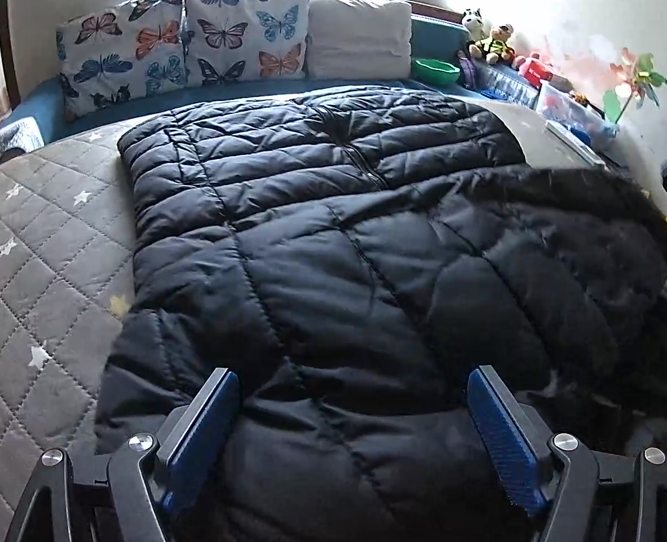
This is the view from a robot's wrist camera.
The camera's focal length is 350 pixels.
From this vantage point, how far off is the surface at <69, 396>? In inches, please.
6.5 in
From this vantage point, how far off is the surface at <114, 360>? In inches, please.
5.9 in
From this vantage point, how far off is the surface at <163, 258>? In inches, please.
7.8 in
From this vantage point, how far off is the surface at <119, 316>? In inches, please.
8.4 in
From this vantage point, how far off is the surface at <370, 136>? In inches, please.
12.7 in
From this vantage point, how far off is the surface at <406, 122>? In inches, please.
13.6 in
